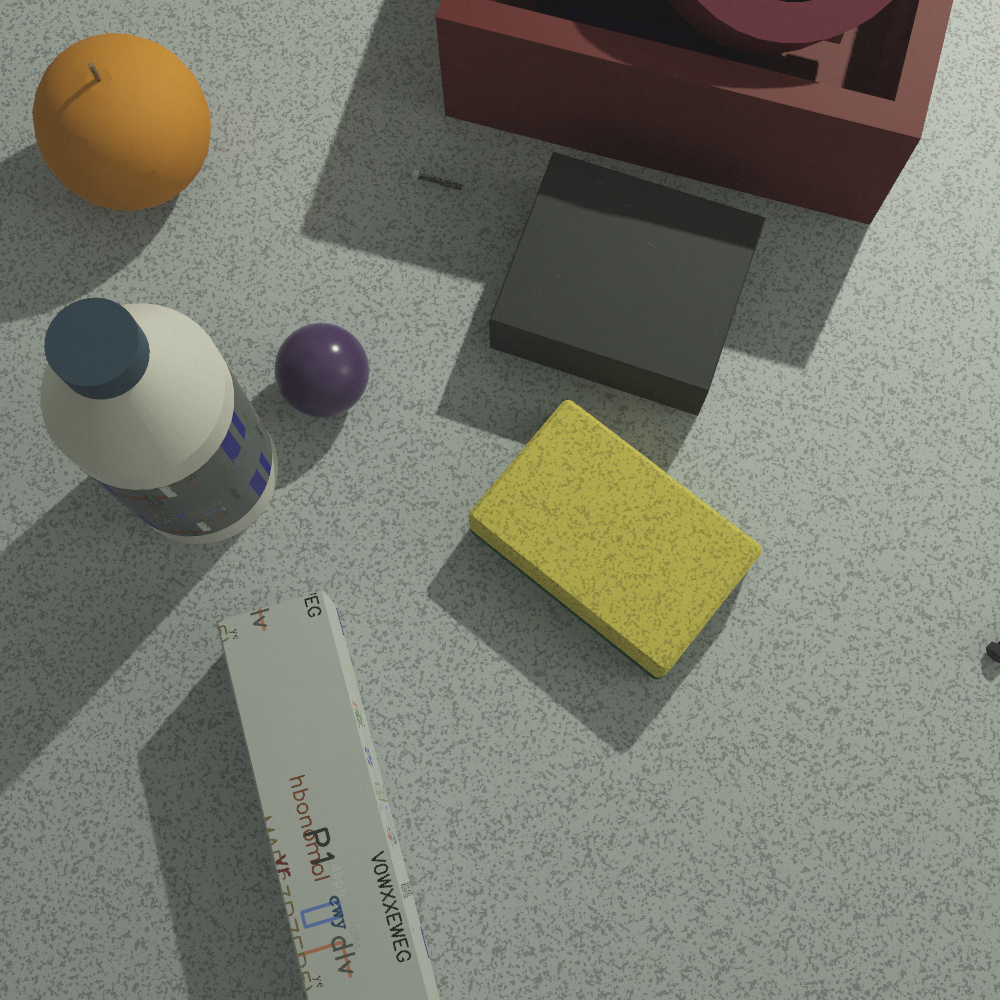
which farther the bottle at (x=156, y=418) or the ball:
ball
real length of the sponge at (x=613, y=538) (inches):
4.0
breadth of the sponge at (x=613, y=538) (inches):
2.7
